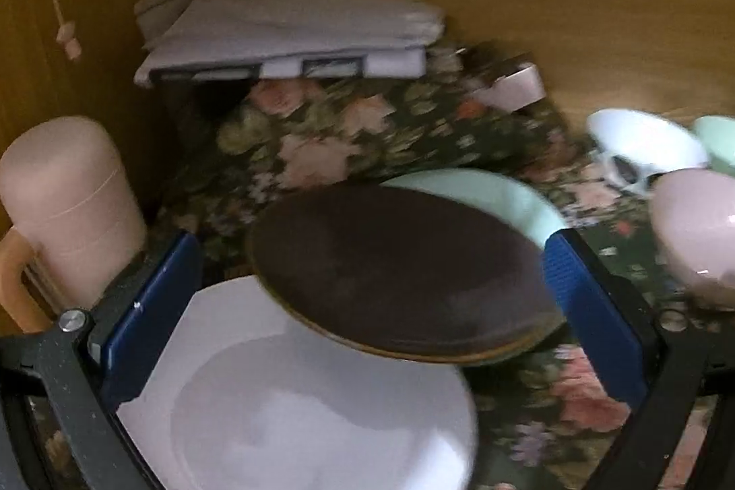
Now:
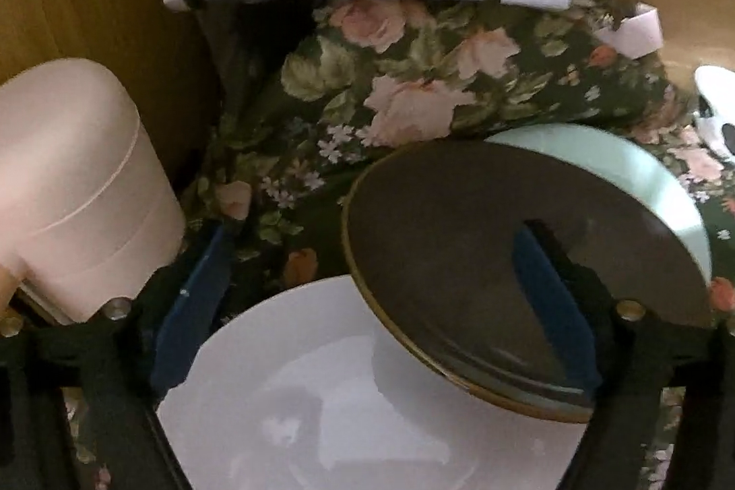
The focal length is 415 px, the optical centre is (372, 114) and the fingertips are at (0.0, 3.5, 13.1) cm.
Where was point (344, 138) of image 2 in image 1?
[266, 183]
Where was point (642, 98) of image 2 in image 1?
[519, 141]
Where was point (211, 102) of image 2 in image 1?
[173, 156]
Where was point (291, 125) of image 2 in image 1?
[227, 172]
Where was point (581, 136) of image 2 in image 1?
[468, 177]
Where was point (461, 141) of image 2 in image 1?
[354, 184]
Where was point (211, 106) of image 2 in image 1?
[173, 160]
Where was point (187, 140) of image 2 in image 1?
[154, 179]
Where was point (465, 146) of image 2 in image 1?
[359, 187]
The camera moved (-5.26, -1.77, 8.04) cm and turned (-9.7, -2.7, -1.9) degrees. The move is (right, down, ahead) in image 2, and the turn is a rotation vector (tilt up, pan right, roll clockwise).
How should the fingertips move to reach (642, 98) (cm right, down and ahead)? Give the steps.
Match in image 1: (519, 141)
Lens distortion: too large to triangulate
Depth: about 26.1 cm
Right of the camera: about 20.1 cm
Down from the camera: about -1.2 cm
From the fingertips = (right, down, depth) - fingertips = (20.1, -1.2, 26.1) - (0.0, 3.5, 13.1) = (20.1, -4.7, 13.0) cm
Is that point where the fingertips would close? no
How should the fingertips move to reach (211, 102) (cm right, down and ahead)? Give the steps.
Match in image 1: (173, 156)
Lens distortion: too large to triangulate
Depth: about 29.4 cm
Right of the camera: about -12.1 cm
Down from the camera: about -1.0 cm
From the fingertips = (right, down, depth) - fingertips = (-12.1, -1.0, 29.4) - (0.0, 3.5, 13.1) = (-12.1, -4.5, 16.3) cm
Is that point where the fingertips would close? no
